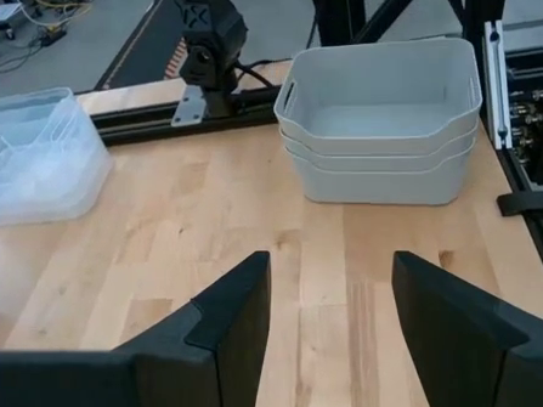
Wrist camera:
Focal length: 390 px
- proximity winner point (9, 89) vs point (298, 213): point (298, 213)
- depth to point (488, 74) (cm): 44.1
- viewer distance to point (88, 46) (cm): 327.2
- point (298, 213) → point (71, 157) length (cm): 31.0
